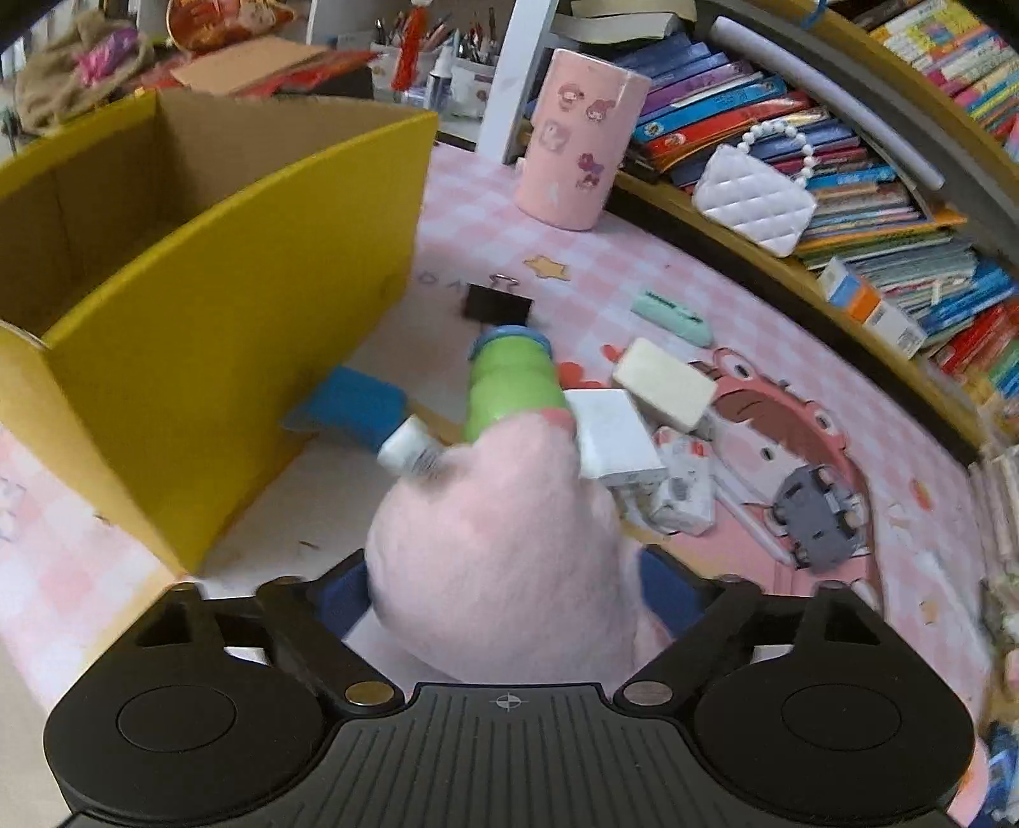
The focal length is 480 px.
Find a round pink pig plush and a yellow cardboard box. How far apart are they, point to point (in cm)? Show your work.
Round pink pig plush: at (497, 547), depth: about 11.4 cm
Yellow cardboard box: at (211, 306), depth: about 11.4 cm
Difference across the image: about 10.6 cm
Depth difference = 11.4 - 11.4 = 0.0 cm
Straight-line distance = sqrt(difference across the image^2 + depth difference^2) = sqrt(10.6^2 + 0.0^2) = 10.6 cm
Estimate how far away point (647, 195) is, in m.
0.468
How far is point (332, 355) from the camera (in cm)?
21.9
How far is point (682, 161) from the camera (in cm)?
47.2
